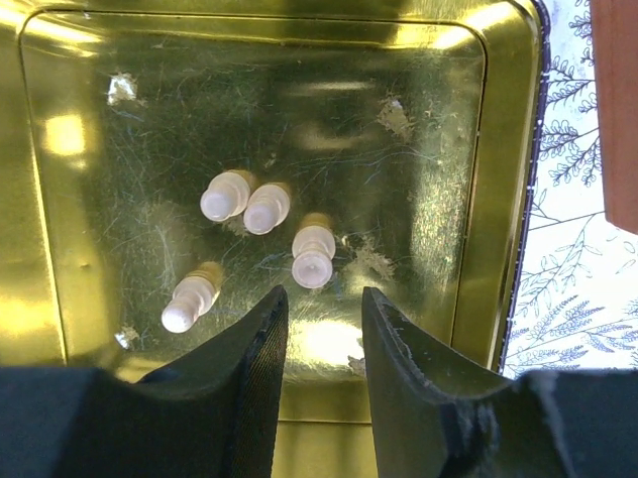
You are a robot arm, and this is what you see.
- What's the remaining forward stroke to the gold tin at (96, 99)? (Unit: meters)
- 0.063 m
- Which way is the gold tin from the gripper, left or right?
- left
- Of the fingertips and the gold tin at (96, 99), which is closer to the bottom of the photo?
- the fingertips
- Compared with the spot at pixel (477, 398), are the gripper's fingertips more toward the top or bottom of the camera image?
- top
